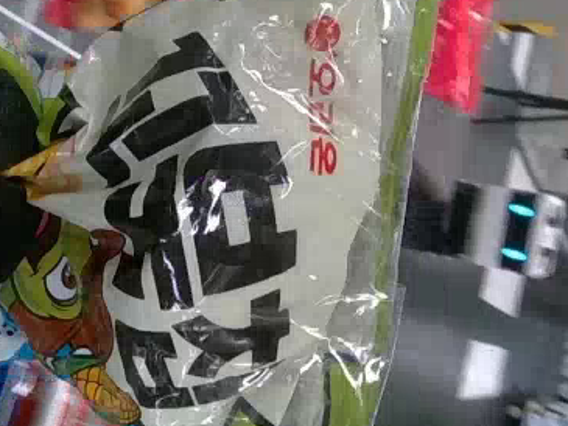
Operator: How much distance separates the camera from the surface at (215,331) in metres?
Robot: 0.130
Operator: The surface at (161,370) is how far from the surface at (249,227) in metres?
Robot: 0.036
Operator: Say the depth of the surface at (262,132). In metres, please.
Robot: 0.126
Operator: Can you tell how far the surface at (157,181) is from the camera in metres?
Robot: 0.123
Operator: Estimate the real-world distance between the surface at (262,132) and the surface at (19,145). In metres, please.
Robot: 0.065
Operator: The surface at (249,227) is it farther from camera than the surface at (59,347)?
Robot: No.
